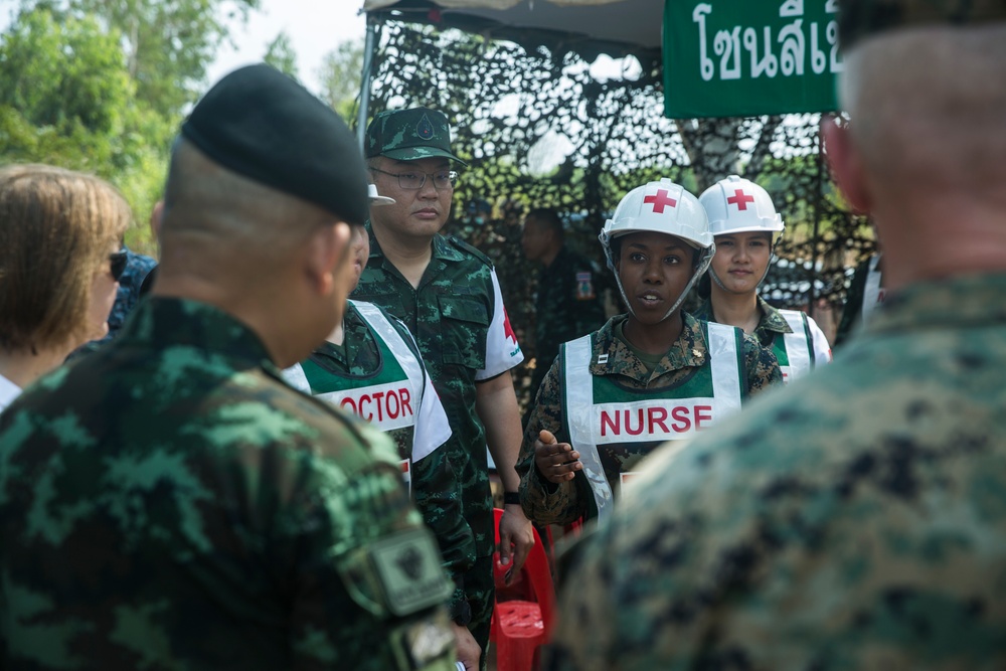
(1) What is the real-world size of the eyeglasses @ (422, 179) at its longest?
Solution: ~0.19 m
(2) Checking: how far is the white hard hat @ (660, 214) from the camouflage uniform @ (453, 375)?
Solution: ~0.58 m
